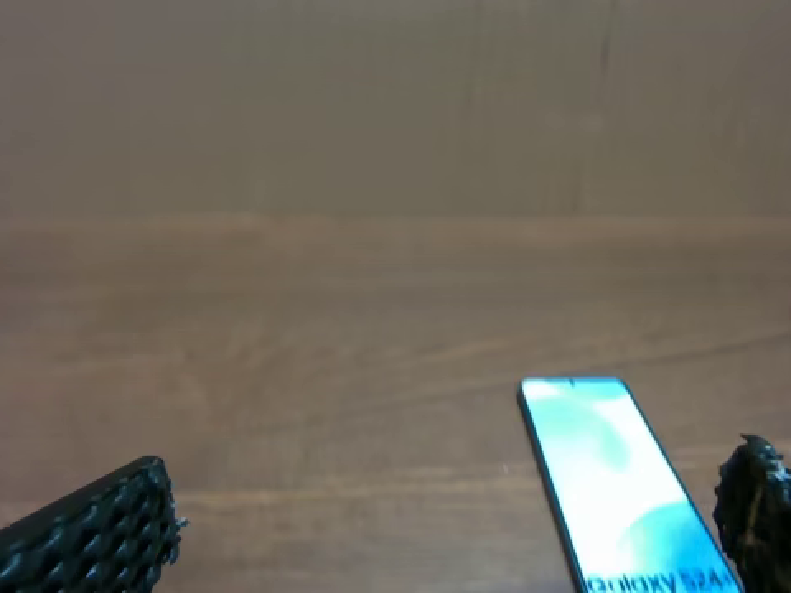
How far in the gripper's pointing direction does the phone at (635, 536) lie beyond the fingertips?
4.6 inches
Looking at this frame, should the TCP go left to align with the phone? Return a boolean.
false
